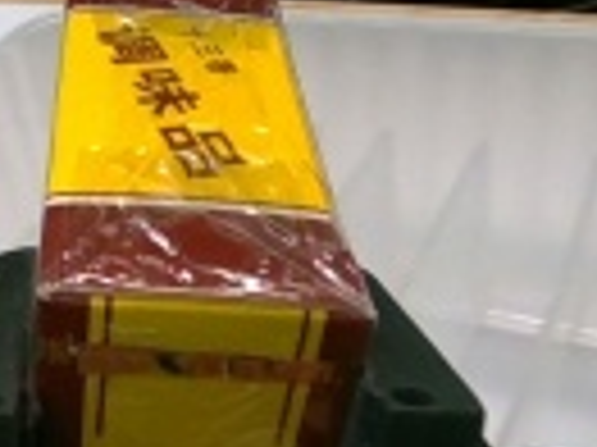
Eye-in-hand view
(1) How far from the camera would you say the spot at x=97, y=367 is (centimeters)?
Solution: approximately 7.0 centimeters
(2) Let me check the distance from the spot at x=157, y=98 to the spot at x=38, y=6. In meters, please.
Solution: approximately 0.515 meters
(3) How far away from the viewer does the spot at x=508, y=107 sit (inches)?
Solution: approximately 11.2 inches
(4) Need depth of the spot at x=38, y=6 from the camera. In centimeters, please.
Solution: approximately 57.3 centimeters
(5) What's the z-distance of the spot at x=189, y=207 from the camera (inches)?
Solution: approximately 3.1 inches
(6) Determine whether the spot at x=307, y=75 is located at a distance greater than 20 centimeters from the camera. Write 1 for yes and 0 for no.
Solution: 1
